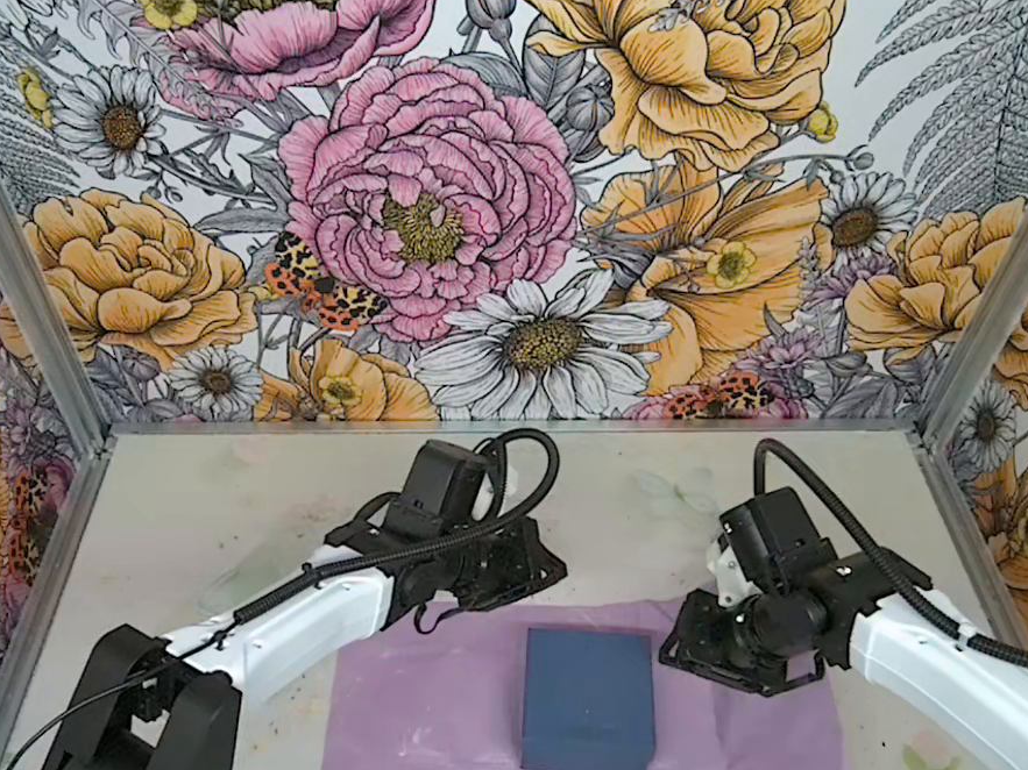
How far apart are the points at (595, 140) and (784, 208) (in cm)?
24.0
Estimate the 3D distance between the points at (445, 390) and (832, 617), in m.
0.738
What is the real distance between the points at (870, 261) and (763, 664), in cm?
62.2
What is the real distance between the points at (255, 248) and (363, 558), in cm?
57.4
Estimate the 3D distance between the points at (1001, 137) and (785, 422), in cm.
44.9
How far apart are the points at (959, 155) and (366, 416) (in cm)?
81.0
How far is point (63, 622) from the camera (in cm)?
105.0
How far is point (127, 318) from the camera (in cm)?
114.8
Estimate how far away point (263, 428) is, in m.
1.293
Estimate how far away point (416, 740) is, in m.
0.940
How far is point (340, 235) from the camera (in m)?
1.061
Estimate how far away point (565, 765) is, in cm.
91.3
